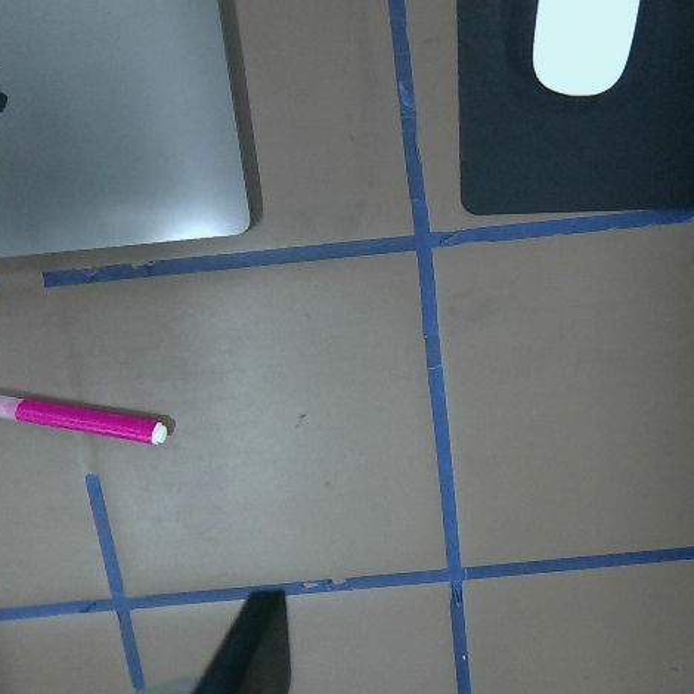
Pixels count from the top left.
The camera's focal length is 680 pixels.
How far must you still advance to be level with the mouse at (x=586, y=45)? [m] approx. 0.275 m
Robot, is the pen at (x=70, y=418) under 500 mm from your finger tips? yes
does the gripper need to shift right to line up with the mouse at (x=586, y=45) yes
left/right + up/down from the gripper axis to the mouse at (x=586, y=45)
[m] right 0.075 m, up 0.222 m
